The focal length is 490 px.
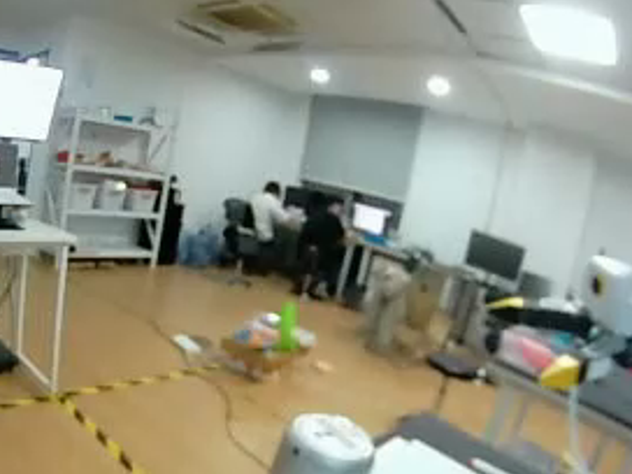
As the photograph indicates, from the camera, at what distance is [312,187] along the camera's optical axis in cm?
603.0

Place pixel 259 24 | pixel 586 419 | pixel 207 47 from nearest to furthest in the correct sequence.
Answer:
pixel 586 419 < pixel 259 24 < pixel 207 47

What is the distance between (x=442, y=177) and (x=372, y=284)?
5.456ft

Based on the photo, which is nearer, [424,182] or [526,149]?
[526,149]

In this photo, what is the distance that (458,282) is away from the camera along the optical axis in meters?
4.754

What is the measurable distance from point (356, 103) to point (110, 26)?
2.848m

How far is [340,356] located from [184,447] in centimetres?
189.4

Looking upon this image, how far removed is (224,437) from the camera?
1976 mm

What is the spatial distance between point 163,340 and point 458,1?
3016mm

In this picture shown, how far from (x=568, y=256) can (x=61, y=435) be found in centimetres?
451.2

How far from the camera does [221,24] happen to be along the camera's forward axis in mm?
4414

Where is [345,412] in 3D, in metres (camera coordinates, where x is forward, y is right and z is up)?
(2.596, 0.184, -0.946)

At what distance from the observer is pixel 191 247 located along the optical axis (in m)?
5.425

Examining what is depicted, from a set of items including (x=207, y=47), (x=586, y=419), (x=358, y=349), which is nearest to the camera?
(x=586, y=419)

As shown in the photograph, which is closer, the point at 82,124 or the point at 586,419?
the point at 586,419

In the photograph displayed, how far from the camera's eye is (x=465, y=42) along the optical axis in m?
3.691

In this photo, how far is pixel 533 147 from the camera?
4663 millimetres

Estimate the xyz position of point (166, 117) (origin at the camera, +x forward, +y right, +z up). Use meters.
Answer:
(5.030, -1.522, 1.328)

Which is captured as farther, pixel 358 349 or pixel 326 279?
pixel 326 279

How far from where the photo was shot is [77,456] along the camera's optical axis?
4.948 feet

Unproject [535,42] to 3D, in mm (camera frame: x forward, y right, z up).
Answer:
(3208, 1687, 1482)

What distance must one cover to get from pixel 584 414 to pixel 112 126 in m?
4.676

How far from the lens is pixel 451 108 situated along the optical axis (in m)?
5.115
